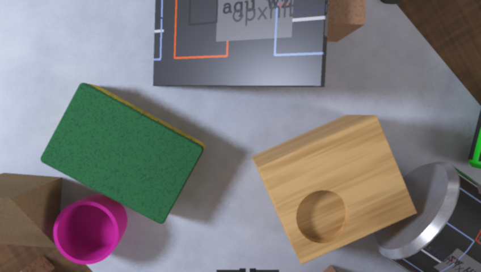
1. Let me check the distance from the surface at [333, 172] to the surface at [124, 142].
13.5 cm
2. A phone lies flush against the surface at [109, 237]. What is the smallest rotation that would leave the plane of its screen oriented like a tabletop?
0 degrees
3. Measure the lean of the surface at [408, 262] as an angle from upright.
34 degrees
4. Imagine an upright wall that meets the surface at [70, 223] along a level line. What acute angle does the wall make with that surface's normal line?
85 degrees
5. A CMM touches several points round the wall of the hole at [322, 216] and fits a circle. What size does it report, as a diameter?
3.2 cm
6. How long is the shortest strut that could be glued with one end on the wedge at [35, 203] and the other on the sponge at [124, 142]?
1.2 cm
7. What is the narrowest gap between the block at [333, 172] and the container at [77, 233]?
9.9 cm
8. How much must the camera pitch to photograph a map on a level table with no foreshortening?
4 degrees
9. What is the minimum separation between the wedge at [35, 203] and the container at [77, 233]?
0.8 cm
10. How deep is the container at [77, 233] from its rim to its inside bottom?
2.6 cm
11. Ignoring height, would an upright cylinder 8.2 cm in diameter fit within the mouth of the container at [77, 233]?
no
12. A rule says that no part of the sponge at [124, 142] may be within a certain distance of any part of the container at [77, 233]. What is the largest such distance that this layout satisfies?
0.6 cm
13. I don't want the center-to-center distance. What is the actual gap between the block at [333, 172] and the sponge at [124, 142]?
3.5 cm
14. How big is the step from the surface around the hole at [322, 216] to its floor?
0.8 cm
